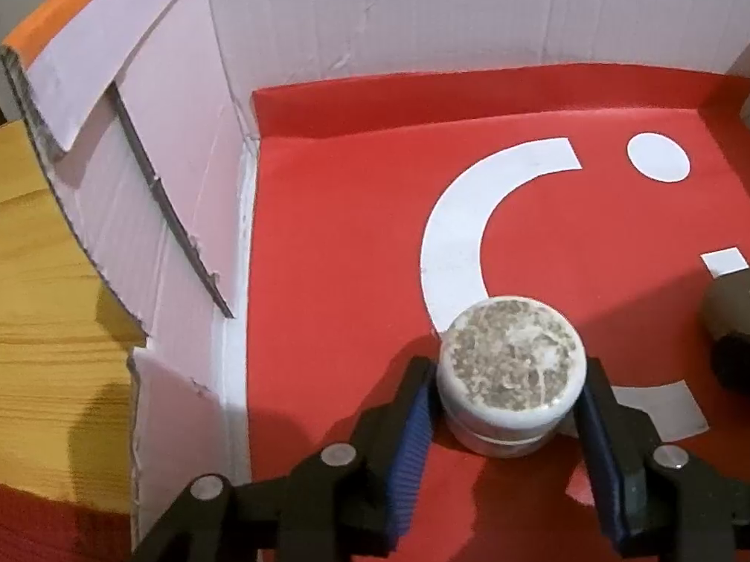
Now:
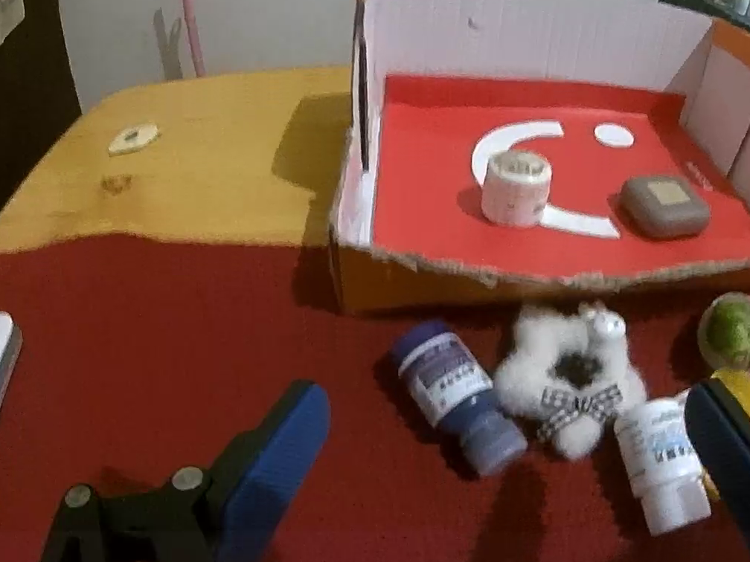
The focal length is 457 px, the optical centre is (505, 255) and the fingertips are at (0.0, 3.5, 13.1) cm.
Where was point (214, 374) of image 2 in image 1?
out of view
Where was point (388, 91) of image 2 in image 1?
[260, 122]
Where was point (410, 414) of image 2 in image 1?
out of view
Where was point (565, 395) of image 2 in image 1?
out of view
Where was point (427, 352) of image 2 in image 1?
out of view
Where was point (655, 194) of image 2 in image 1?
out of view
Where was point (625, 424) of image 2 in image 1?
out of view
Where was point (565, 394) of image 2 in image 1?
out of view
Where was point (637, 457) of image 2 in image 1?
out of view
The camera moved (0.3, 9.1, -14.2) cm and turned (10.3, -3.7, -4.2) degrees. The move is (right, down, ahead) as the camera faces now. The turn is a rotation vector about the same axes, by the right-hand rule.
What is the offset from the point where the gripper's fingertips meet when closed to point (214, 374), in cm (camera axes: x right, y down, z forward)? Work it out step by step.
In image 1: out of view, so can't triangulate
Depth ≈ 16.0 cm
Right of the camera ≈ -12.3 cm
Down from the camera ≈ 5.0 cm
Offset = (right, down, depth) − fingertips = (-12.3, 5.0, 16.0) − (0.0, 3.5, 13.1) = (-12.3, 1.5, 2.9) cm
Between the fingers? no
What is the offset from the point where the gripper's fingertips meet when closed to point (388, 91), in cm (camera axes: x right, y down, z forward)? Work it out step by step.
In image 1: (260, 122)
Lens distortion: noticeable, but triangulation still works here
Corrected for the turn = (260, 122) rotated by (-10.3, 3.7, 4.2) degrees = (312, 195)
Disparity in y = 195 − 91 = 104 px
Pixels from centre = 195 − 255 = -60 px
Depth = (focal length × move down − pixels from centre × move ahead) / disparity = (457 × 9.1 − (-60) × (-14.2)) / 104 = (4158.7 − 852) / 104 = 3306.7 / 104 = 31.8 cm
Right of the camera ≈ -8.7 cm
Down from the camera ≈ -12.2 cm
Offset = (right, down, depth) − fingertips = (-8.7, -12.2, 31.8) − (0.0, 3.5, 13.1) = (-8.7, -15.7, 18.7) cm
Between the fingers? no
